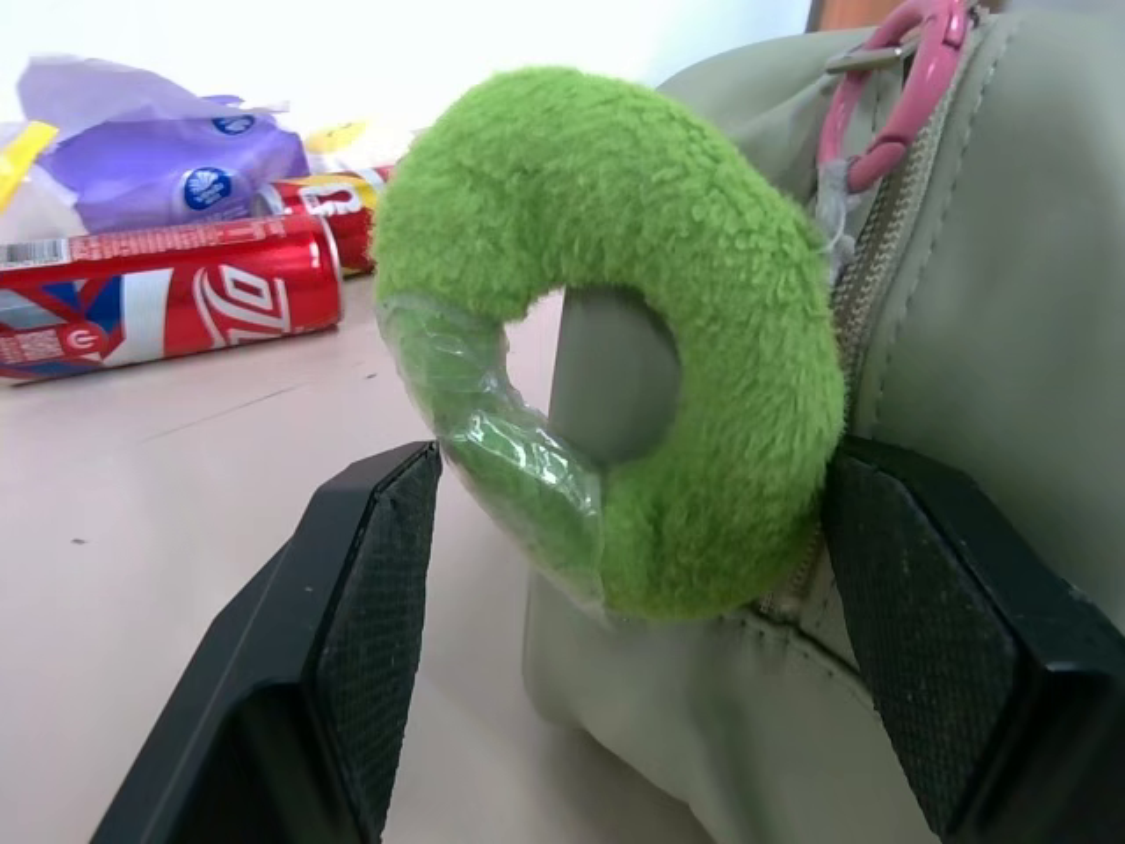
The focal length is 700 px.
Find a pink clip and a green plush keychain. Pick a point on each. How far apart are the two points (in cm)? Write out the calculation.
Pink clip: pixel (897, 90), depth ~ 8.9 cm
Green plush keychain: pixel (704, 352), depth ~ 8.9 cm
Difference across the image ~ 4.2 cm
Depth difference = 8.9 - 8.9 = 0.0 cm
Straight-line distance = sqrt(difference across the image**2 + depth difference**2) = sqrt(4.2**2 + 0.0**2) = 4.2 cm
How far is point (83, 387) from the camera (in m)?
0.285
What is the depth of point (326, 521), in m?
0.074
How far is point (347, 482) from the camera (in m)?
0.084
